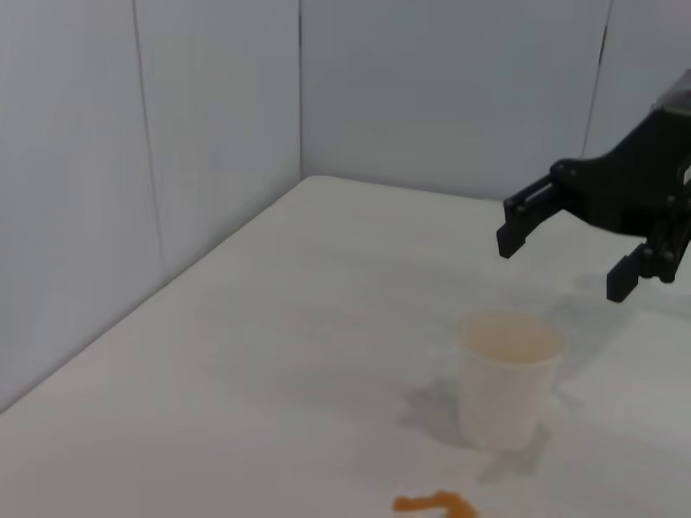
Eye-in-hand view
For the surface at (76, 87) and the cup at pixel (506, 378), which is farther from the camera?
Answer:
the surface at (76, 87)
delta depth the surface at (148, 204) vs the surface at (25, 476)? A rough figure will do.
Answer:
19 centimetres
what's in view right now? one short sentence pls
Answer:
A pale cup on a white table, a black gripper, a small orange item at the bottom edge, and light wall panels.
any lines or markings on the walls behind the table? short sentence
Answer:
The walls are plain and pale with thin vertical seams between panels.
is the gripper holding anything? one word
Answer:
No
